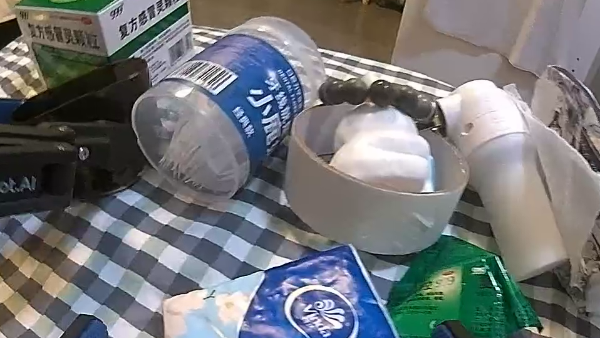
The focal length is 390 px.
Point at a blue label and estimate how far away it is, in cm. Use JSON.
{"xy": [226, 102], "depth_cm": 14.1}
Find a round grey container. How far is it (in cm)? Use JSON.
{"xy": [374, 194], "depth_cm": 14.2}
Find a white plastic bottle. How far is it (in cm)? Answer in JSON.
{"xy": [503, 170], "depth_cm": 16.5}
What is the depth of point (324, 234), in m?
0.167
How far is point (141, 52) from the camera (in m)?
0.183
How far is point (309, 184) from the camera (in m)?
0.159
